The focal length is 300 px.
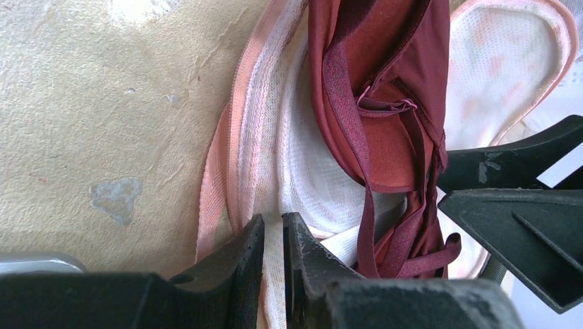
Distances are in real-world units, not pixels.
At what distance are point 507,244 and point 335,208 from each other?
0.095m

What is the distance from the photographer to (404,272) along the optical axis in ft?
0.584

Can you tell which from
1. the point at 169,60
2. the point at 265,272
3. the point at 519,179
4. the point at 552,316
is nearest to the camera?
the point at 169,60

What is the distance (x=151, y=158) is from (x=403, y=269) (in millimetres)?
148

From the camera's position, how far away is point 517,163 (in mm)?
215

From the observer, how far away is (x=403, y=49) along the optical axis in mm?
141

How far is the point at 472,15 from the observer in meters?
0.232

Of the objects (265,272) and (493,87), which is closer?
(265,272)

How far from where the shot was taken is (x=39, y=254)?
8.6cm

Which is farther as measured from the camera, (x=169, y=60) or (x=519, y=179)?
(x=519, y=179)

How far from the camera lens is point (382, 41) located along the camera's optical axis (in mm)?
140

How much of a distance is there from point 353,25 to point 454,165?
154mm

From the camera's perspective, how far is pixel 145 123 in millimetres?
110

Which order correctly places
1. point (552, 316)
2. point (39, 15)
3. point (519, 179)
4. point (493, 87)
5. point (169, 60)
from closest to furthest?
1. point (39, 15)
2. point (169, 60)
3. point (519, 179)
4. point (493, 87)
5. point (552, 316)

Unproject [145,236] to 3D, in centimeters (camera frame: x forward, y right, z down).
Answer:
(11.4, -5.5, 2.7)

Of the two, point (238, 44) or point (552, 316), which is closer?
point (238, 44)

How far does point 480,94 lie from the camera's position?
282 mm

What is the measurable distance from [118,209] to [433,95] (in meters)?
0.155

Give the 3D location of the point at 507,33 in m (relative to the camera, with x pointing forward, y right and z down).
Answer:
(0.258, 0.185, -0.113)

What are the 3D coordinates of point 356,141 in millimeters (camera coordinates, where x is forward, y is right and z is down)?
(132, 28, -10)

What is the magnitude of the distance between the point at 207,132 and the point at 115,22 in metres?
0.049

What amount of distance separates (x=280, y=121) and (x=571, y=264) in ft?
0.542

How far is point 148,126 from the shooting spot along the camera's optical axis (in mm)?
111
